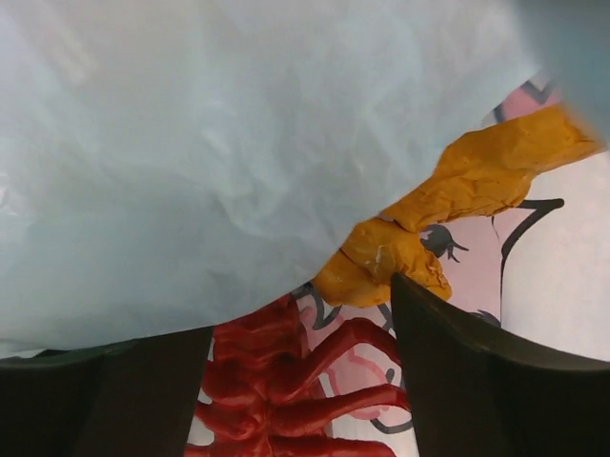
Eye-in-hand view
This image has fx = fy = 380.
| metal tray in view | Nope. |
| the spot at pixel (138, 429) depth value | 8.2 centimeters. |
| the red toy lobster at (276, 390) depth | 13.4 centimeters. |
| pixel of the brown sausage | Not in view. |
